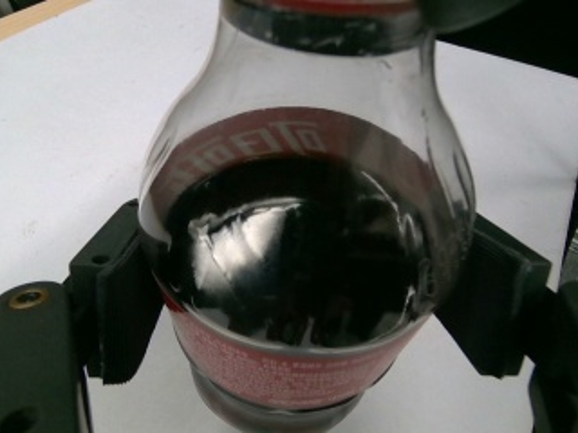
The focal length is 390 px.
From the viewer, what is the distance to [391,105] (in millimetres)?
61

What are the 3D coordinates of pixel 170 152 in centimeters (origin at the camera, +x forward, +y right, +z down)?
(7.1, -2.2, -1.2)

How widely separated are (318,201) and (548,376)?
5.2 cm

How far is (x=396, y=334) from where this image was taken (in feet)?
0.232

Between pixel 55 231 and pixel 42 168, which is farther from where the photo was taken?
pixel 42 168

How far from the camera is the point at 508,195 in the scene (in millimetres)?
267

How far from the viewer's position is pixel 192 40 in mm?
377

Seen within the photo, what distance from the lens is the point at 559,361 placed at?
68 mm

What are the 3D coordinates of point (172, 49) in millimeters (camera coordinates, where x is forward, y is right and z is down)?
(364, -111, -158)

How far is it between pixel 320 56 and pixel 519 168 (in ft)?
0.912

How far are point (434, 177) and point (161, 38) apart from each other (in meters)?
0.380

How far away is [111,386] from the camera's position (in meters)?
0.172

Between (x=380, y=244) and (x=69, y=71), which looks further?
(x=69, y=71)

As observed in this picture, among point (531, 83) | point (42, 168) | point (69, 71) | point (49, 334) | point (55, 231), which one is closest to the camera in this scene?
point (49, 334)

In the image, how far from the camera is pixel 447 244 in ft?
0.235

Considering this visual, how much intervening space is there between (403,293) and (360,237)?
0.013 meters

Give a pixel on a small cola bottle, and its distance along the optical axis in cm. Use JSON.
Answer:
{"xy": [306, 244], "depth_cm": 6.4}

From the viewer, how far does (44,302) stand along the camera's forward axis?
0.214ft
